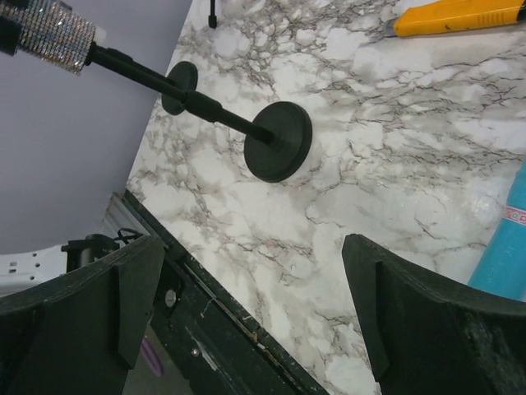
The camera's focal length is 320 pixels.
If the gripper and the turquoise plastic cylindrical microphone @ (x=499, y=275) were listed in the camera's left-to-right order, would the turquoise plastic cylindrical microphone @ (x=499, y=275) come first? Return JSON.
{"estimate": "no"}
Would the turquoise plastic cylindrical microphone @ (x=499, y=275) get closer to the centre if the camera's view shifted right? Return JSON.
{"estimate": "yes"}
